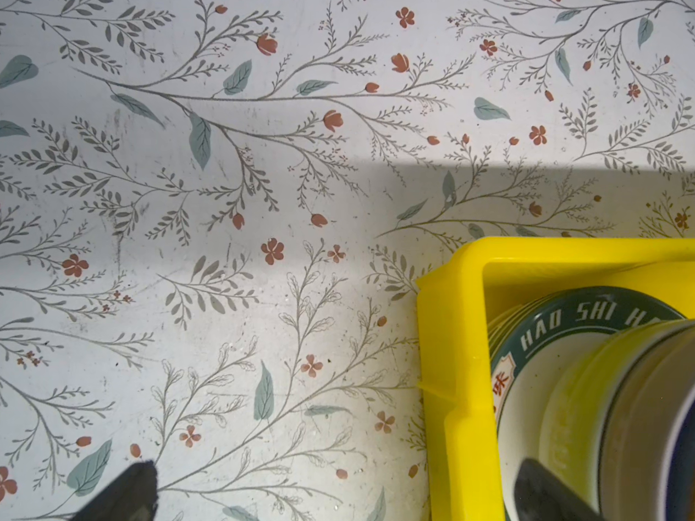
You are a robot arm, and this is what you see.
Operator: Should you shift left or right to be lined up with the lettered-rim plate at pixel (574, 317)?
1. right
2. left
Robot: 1
Operator: Along the approach axis only, how far from the fingertips to the lettered-rim plate at pixel (574, 317)?
1. 7 cm
2. 14 cm
3. 30 cm
Robot: 2
